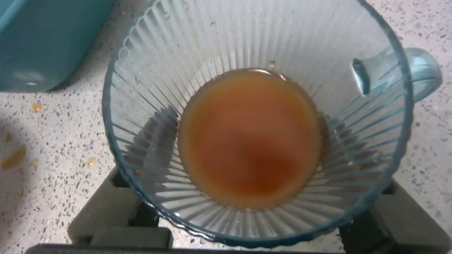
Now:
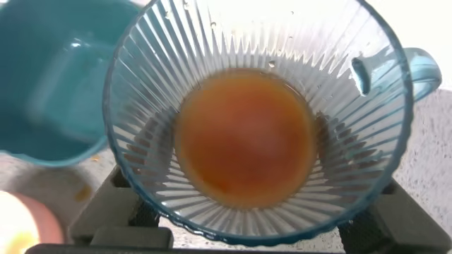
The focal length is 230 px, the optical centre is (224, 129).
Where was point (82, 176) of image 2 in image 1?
[15, 132]
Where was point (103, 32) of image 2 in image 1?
out of view
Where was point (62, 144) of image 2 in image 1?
out of view
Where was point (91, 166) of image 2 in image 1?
[29, 118]
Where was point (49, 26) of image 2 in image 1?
out of view
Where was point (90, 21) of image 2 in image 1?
out of view
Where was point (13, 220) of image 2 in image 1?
out of view
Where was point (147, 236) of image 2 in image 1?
on the gripper
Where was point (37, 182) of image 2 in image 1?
out of view
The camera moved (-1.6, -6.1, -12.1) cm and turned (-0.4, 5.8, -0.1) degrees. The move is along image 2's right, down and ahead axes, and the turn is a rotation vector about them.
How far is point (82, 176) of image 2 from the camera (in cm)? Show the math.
Same point in image 1: (15, 132)
Lens distortion: small
Without the rotation = (15, 132) rotated by (0.4, -5.8, 0.1) degrees = (-32, 130)
Shift in x = -32 − 82 = -114 px
Pixels from centre = -32 − 224 = -256 px
Depth = (focal length × move right − pixels from centre × move ahead) / shift = (230 × (-1.6) − (-256) × (-12.1)) / (-114) = (-368 − 3097.6) / (-114) = -3465.6 / (-114) = 30.4 cm
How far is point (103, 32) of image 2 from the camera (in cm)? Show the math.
Same point in image 1: out of view, so can't triangulate
Estimated depth ≈ 33.7 cm
